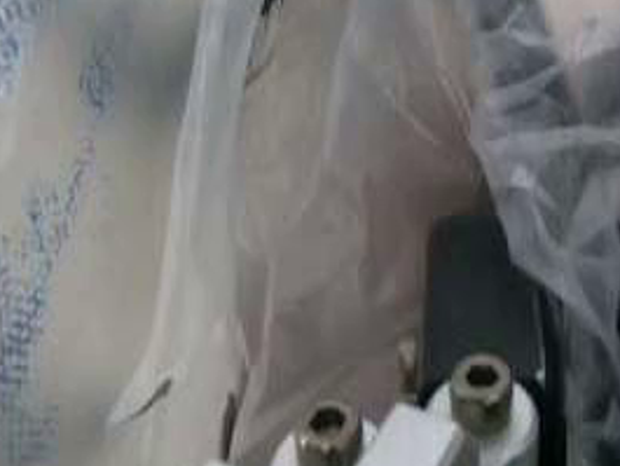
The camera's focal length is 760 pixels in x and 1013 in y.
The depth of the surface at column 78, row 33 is 11.5 centimetres.
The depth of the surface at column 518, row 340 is 9.1 centimetres.
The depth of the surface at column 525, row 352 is 8.9 centimetres.
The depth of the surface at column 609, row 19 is 9.7 centimetres.
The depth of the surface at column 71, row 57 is 11.5 centimetres.
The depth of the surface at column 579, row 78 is 9.6 centimetres.
